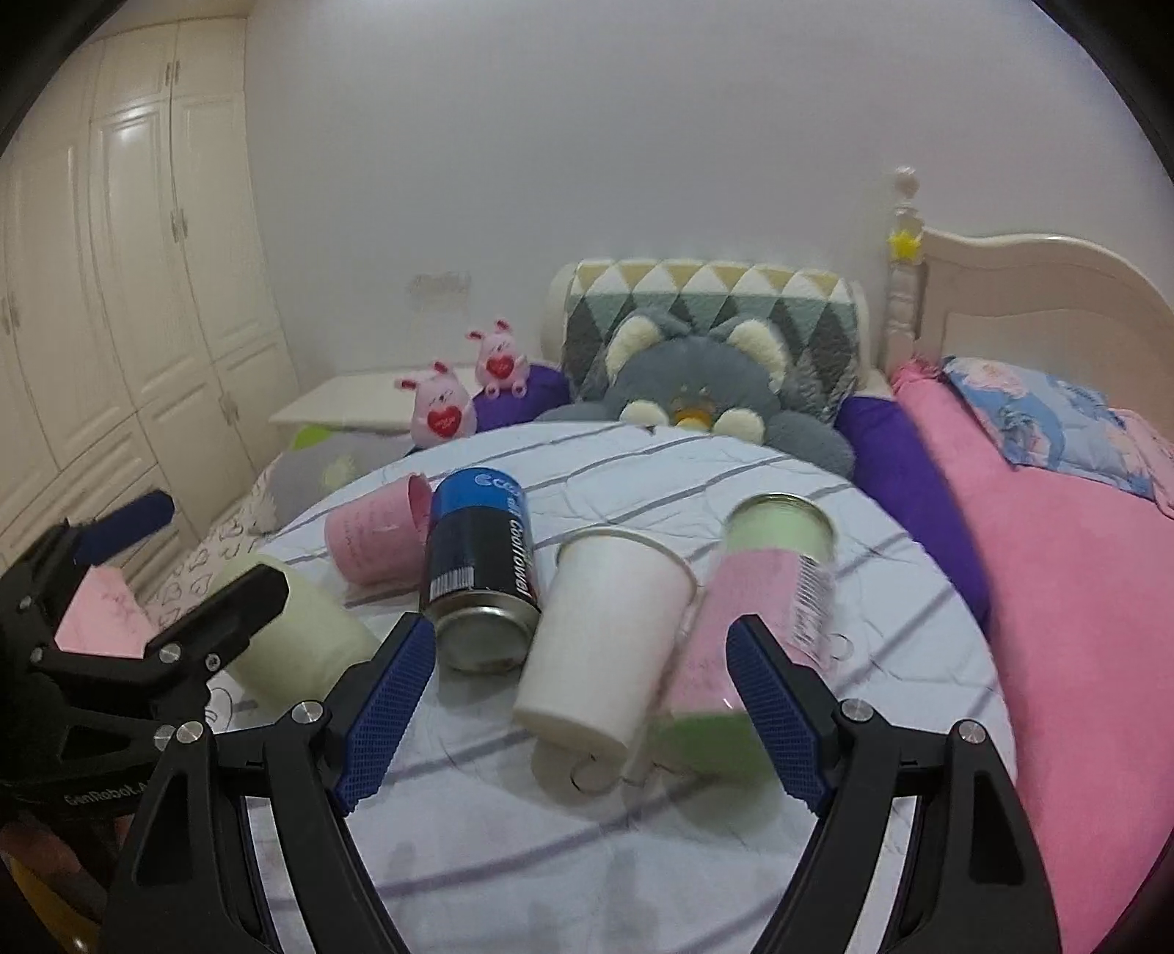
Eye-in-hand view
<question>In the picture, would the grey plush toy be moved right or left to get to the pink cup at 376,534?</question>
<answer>left</answer>
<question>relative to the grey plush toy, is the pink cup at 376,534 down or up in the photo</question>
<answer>down</answer>
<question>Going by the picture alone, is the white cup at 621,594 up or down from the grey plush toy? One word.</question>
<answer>down</answer>
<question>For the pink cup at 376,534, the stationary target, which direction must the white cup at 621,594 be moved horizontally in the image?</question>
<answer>left</answer>
